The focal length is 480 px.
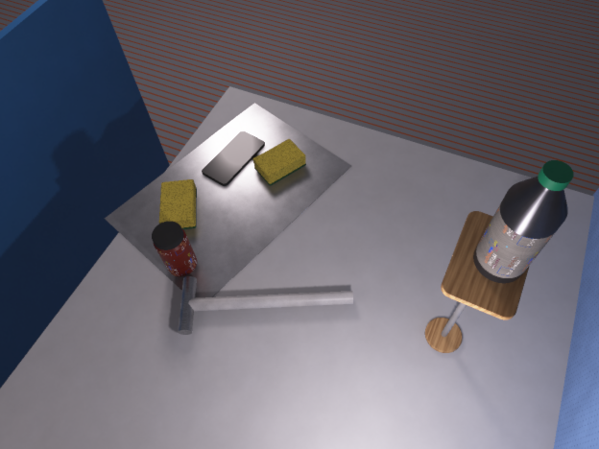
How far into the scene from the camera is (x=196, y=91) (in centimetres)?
226.3

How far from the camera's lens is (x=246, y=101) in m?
1.253

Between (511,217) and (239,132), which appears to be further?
(239,132)

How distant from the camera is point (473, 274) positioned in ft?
2.099

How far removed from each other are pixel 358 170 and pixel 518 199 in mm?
611

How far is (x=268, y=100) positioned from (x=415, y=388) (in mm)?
785

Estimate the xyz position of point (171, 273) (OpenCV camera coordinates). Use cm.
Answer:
(-26.0, 10.0, 97.9)

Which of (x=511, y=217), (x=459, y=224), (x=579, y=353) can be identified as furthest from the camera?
(x=459, y=224)

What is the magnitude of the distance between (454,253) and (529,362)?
360 mm

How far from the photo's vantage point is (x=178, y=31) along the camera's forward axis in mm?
2513

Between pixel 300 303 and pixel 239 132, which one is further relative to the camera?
pixel 239 132

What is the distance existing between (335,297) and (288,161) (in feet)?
1.125

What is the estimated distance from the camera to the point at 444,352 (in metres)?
0.878

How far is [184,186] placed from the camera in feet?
3.490

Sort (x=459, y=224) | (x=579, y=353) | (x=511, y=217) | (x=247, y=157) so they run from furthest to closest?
(x=247, y=157), (x=459, y=224), (x=579, y=353), (x=511, y=217)

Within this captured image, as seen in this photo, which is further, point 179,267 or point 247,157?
point 247,157

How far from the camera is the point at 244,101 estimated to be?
1253mm

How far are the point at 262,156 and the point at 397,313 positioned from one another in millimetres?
459

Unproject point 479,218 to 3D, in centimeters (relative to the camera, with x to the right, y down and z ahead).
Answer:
(25.7, -0.9, 68.7)

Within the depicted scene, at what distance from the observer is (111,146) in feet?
4.832

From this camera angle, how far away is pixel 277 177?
42.96 inches

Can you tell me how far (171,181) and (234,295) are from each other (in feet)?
0.996

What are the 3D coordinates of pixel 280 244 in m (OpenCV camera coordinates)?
(-0.040, 0.042, 1.019)
